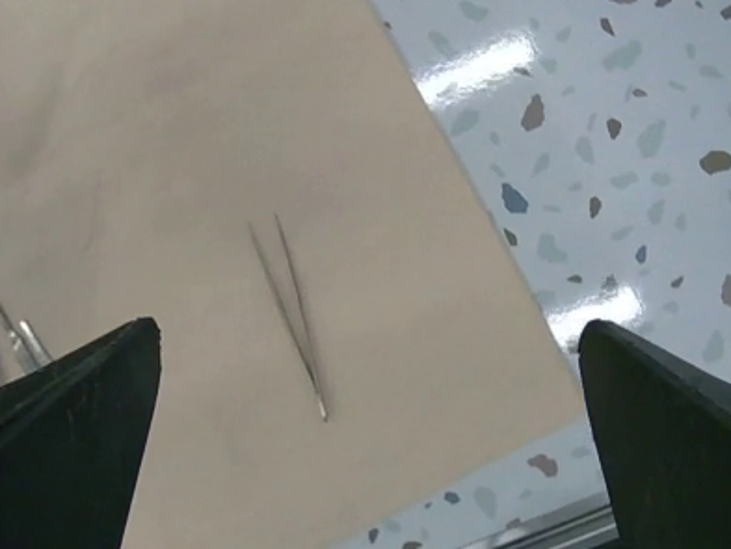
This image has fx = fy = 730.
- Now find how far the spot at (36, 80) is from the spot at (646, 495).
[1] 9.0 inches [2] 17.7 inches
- [2] 17.7 inches
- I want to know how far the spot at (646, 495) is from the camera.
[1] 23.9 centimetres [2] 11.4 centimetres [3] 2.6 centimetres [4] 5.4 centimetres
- [2] 11.4 centimetres
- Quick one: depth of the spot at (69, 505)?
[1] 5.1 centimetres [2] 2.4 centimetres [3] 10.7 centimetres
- [3] 10.7 centimetres
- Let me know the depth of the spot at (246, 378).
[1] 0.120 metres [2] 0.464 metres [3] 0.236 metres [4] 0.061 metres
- [2] 0.464 metres
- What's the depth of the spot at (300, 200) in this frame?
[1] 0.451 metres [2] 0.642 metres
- [1] 0.451 metres
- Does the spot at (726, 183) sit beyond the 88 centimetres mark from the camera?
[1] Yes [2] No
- [2] No
